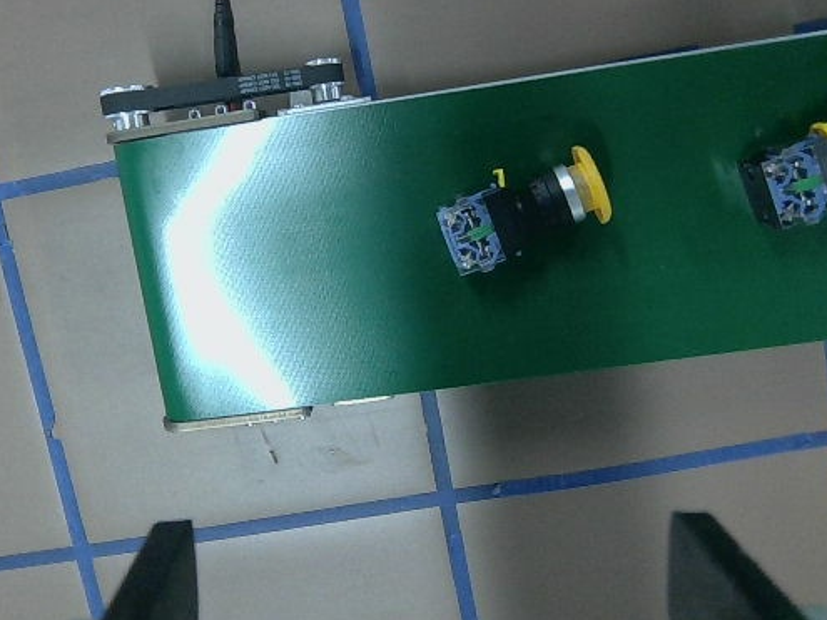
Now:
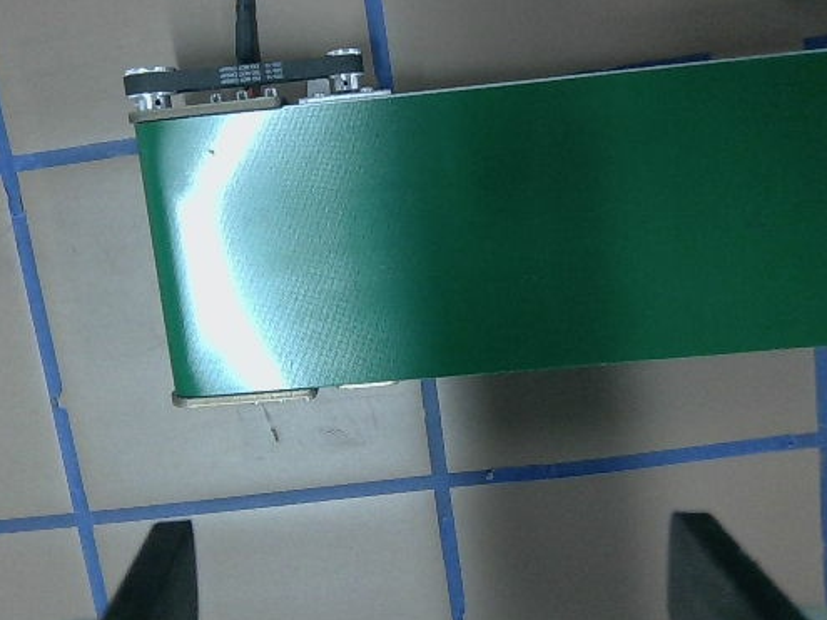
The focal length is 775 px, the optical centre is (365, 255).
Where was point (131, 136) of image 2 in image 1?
[112, 158]
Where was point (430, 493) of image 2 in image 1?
[436, 510]
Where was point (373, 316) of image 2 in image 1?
[365, 330]
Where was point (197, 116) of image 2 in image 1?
[176, 132]
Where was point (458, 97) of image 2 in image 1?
[441, 101]
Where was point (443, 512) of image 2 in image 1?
[451, 529]
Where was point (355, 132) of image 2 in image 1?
[338, 142]
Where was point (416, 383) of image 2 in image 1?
[415, 397]
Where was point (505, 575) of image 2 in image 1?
[518, 592]
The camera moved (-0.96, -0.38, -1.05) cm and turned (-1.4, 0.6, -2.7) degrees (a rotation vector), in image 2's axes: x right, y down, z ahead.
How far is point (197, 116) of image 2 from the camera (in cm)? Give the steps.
In image 1: (176, 132)
Lens distortion: small
Corrected for the turn = (176, 132) rotated by (1.4, -0.6, 2.7) degrees = (173, 103)
Shift in x = 173 − 197 = -24 px
Pixels from centre = 173 − 365 = -192 px
Depth = (focal length × move right − pixels from centre × move ahead) / shift = (775 × (-0.96) − (-192) × (-1.05)) / (-24) = (-744 − 201.6) / (-24) = -945.6 / (-24) = 39.4 cm
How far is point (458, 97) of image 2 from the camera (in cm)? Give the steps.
In image 1: (441, 101)
Lens distortion: small
Corrected for the turn = (441, 101) rotated by (1.4, -0.6, 2.7) degrees = (441, 85)
Shift in x = 441 − 458 = -17 px
Pixels from centre = 441 − 365 = 76 px
Depth = (focal length × move right − pixels from centre × move ahead) / shift = (775 × (-0.96) − 76 × (-1.05)) / (-17) = (-744 − (-79.8)) / (-17) = -664.2 / (-17) = 39.1 cm
